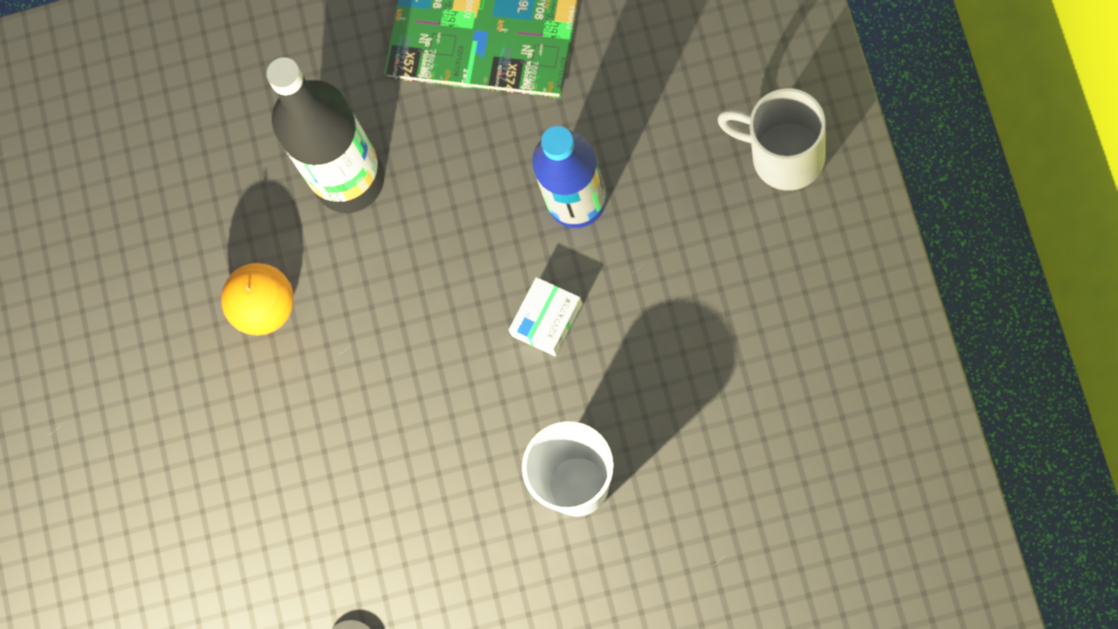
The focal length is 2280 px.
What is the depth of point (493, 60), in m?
2.393
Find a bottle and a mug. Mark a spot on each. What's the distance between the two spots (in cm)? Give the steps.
Bottle: pixel (569, 177), depth ≈ 221.5 cm
Mug: pixel (783, 137), depth ≈ 234.1 cm
Gap in the image plane ≈ 22.6 cm
Depth gap = 234.1 - 221.5 = 12.6 cm
Distance = √(gap in the image plane² + depth gap²) = √(22.6² + 12.6²) = 25.9 cm
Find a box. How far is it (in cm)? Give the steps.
Pixel: (546, 316)
Opposite edges: (531, 344), (559, 288)
Size in pixels = √((559 - 531)² + (344 - 288)²) = 63 px
Actual size ≈ 6.3 cm
Distance = focal length · actual size / size in pixels = 2280 · 6.3 / 63 = 228.0 cm
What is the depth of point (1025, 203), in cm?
297.5
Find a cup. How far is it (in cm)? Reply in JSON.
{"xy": [569, 468], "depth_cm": 227.4}
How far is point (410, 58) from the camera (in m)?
2.405
